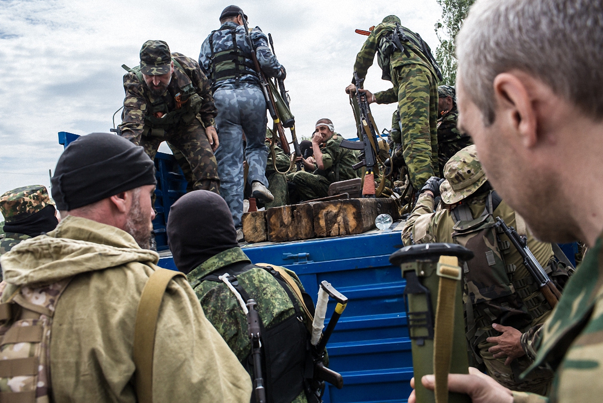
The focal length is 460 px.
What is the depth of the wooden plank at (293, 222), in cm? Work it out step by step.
Edges: (266, 221), (313, 221)
Physical size ≈ 35.7 cm
Apparent size = 313 − 266 = 47 px
Depth = focal length × physical size ÷ apparent size = 460 × 35.7 ÷ 47 = 349.4 cm
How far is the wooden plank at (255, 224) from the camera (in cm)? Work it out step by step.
Edges: (254, 211), (253, 242)
Physical size ≈ 25.2 cm
Apparent size = √((254 − 253)² + (242 − 211)²) = 31 px
Depth = focal length × physical size ÷ apparent size = 460 × 25.2 ÷ 31 = 373.9 cm
